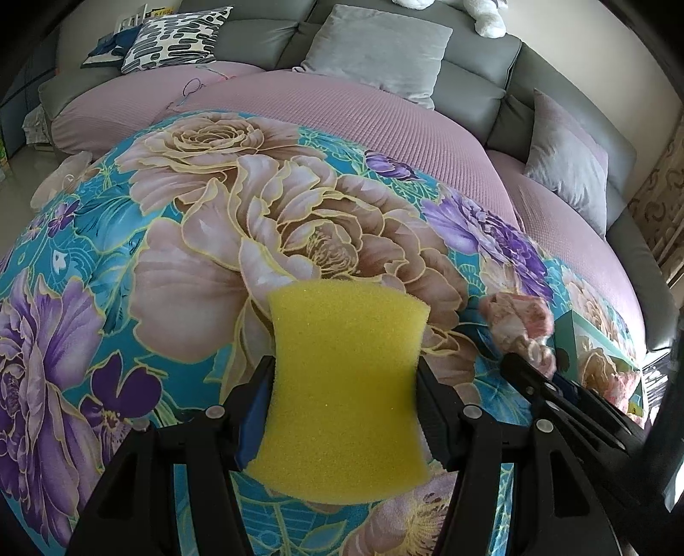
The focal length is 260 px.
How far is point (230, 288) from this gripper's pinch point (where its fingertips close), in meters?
0.08

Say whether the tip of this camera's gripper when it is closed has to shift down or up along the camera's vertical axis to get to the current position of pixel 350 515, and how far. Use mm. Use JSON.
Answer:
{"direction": "down", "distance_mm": 86}

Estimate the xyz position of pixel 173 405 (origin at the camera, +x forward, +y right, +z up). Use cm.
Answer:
(11.2, -9.0, -6.0)

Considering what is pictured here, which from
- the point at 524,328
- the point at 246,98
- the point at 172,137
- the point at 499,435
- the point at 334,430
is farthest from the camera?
the point at 246,98

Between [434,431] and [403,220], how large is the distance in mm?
201

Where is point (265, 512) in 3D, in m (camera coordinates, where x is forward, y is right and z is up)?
(0.097, -0.039, -0.112)

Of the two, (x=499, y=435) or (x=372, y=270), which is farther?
(x=372, y=270)

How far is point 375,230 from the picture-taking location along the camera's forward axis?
0.22 meters

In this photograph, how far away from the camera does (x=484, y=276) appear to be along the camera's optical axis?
9.04 inches

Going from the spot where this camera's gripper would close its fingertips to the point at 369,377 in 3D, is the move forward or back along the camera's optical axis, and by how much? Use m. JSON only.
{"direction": "back", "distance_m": 0.032}

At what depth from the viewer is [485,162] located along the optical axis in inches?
18.08

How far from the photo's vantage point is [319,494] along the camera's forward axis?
0.08m

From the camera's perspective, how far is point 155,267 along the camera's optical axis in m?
0.14

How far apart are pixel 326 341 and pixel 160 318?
109mm

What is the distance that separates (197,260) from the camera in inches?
6.18

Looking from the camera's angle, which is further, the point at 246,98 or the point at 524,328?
the point at 246,98

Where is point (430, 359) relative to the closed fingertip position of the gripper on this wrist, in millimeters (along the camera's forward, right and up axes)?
(35, 60, -8)

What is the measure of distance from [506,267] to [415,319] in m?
0.21

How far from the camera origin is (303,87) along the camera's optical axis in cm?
42.4

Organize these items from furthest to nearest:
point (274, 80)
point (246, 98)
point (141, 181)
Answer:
point (274, 80)
point (246, 98)
point (141, 181)

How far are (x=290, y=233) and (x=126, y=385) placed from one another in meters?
0.15

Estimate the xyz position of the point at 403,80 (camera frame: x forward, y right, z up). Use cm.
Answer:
(51.8, 16.8, 57.5)

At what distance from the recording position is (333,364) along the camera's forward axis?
0.10 meters

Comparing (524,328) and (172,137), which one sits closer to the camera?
(524,328)

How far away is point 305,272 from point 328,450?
0.386 ft

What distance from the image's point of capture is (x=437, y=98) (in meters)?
0.60

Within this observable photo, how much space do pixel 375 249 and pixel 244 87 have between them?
485 mm
